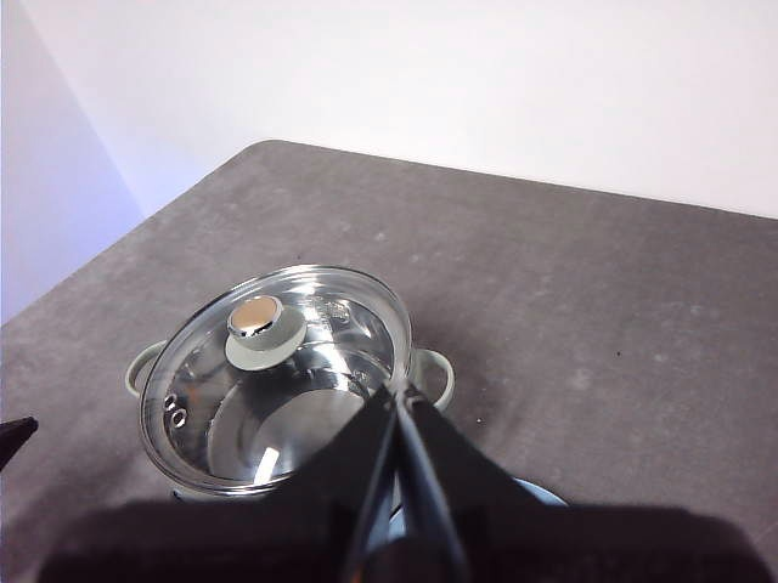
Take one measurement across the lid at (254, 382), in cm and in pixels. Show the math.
True size ≈ 23.6 cm
Opposite edges: (159, 466), (375, 279)
Size in pixels = √((375 - 159)² + (466 - 279)²) = 286 px
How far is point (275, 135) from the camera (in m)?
1.104
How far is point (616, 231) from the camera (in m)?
0.727
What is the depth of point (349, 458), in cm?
9.0
